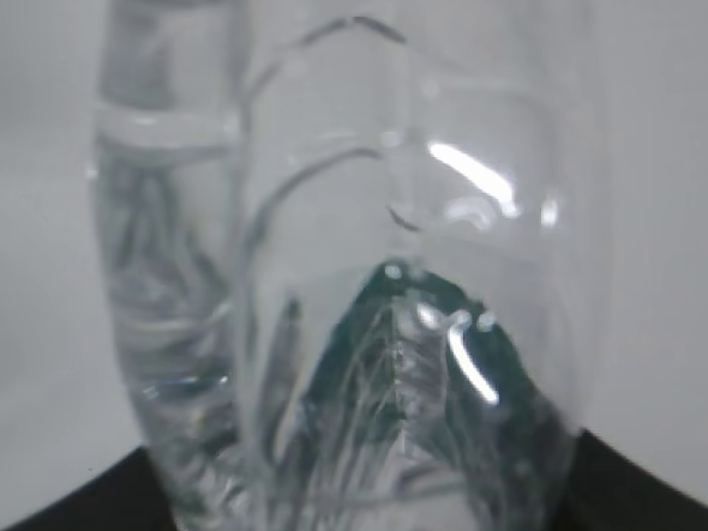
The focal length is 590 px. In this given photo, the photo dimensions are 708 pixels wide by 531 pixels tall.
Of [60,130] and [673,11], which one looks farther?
[673,11]

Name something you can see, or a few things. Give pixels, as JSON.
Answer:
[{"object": "ribbed bottle", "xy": [342, 243]}]

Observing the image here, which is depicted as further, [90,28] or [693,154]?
[693,154]

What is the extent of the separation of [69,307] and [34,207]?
3.8 centimetres

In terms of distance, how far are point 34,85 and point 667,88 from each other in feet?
1.079

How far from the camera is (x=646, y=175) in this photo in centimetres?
34.4

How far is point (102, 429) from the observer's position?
0.762 feet

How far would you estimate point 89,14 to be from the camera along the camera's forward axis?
19.9 cm

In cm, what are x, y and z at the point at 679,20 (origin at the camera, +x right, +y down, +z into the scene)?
(19.6, -14.7, 34.7)

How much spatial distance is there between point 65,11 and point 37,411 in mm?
131

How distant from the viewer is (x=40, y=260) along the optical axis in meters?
0.193

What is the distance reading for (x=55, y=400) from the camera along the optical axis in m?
0.208

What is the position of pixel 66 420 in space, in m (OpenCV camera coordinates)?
(-0.101, 0.054, 0.214)

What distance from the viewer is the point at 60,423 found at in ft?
0.695

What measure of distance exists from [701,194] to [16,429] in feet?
1.158

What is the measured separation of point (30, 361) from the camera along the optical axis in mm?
195

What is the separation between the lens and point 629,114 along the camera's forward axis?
345 mm
